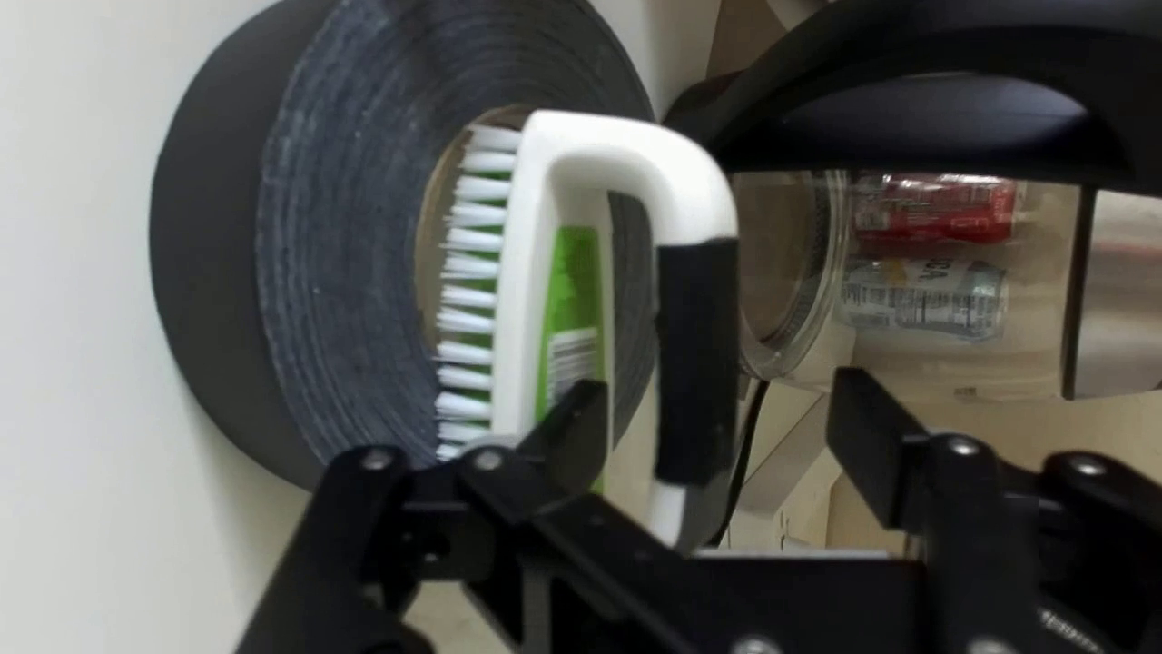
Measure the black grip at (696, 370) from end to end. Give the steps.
Real span ≈ 5.0 cm
Opposite edges: (695, 485), (698, 244)
Span in the image = √((698 - 695)² + (485 - 244)²) = 241 px
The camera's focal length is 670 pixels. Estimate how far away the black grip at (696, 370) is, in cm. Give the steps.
Distance = focal length · real span / span in the image = 670 · 5.0 / 241 = 13.9 cm
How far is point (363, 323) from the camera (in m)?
0.143
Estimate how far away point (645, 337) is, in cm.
23.7
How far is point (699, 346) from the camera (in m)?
0.137
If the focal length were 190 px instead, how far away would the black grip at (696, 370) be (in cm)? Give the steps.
Distance = focal length · real span / span in the image = 190 · 5.0 / 241 = 3.9 cm
